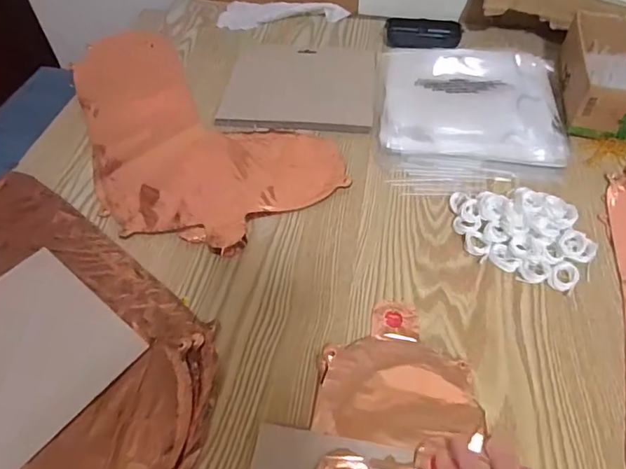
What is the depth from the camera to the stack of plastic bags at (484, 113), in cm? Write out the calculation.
Opposite edges: (376, 134), (566, 134)
Real size across the line of sight ≈ 23.7 cm
Size in pixels = 566 − 376 = 190 px
Focal length ≈ 480 px
Depth = focal length × real size ÷ size in pixels = 480 × 23.7 ÷ 190 = 59.9 cm
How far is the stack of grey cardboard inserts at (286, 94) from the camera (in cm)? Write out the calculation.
Opposite edges: (225, 87), (374, 93)
Real size across the line of sight ≈ 19.5 cm
Size in pixels = √((374 − 225)² + (93 − 87)²) = 149 px
Depth = focal length × real size ÷ size in pixels = 480 × 19.5 ÷ 149 = 62.8 cm
